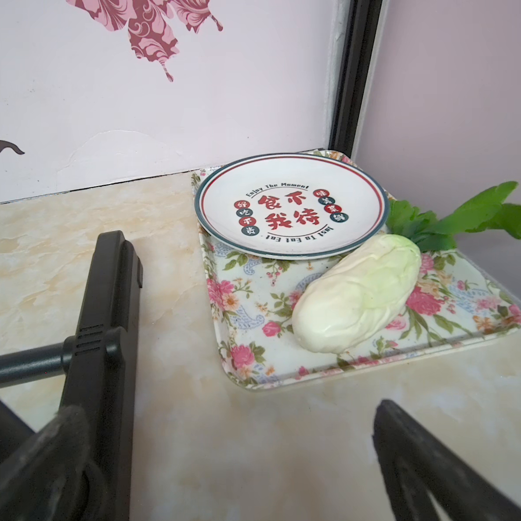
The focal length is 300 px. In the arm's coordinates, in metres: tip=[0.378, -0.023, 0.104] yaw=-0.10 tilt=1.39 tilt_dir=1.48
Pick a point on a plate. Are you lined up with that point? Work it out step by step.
Plate: at (282, 205)
Where the gripper would land if lowered straight down: (245, 520)
Gap right in the image ≈ 0.056 m
Gap up in the image ≈ 0.278 m
Image right, in the arm's axes = (cos(yaw), sin(yaw)) = (cos(-0.10), sin(-0.10)) = (0.995, -0.100)
Image up, in the arm's axes = (-sin(yaw), cos(yaw)) = (0.100, 0.995)
Move = gap right × image right + gap up × image up = 0.056 × (0.995, -0.100) + 0.278 × (0.100, 0.995) = (0.084, 0.271) m
Target = tip + move = (0.378, -0.023) + (0.084, 0.271) = (0.462, 0.248) m
Distance to move = √(0.084² + 0.271²) = 0.284 m
Lined up (within 0.02 m)? 0.284 ≥ 0.02, so no
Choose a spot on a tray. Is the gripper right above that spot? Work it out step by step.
Tray: at (458, 312)
Where the gripper would land if lowered straight down: (245, 520)
Gap right in the image ≈ 0.180 m
Gap up in the image ≈ 0.123 m
Image right, in the arm's axes = (cos(yaw), sin(yaw)) = (cos(-0.10), sin(-0.10)) = (0.995, -0.100)
Image up, in the arm's axes = (-sin(yaw), cos(yaw)) = (0.100, 0.995)
Move = gap right × image right + gap up × image up = 0.180 × (0.995, -0.100) + 0.123 × (0.100, 0.995) = (0.191, 0.104) m
Target = tip + move = (0.378, -0.023) + (0.191, 0.104) = (0.569, 0.081) m
Distance to move = √(0.191² + 0.104²) = 0.217 m
Lined up (within 0.02 m)? 0.217 ≥ 0.02, so no
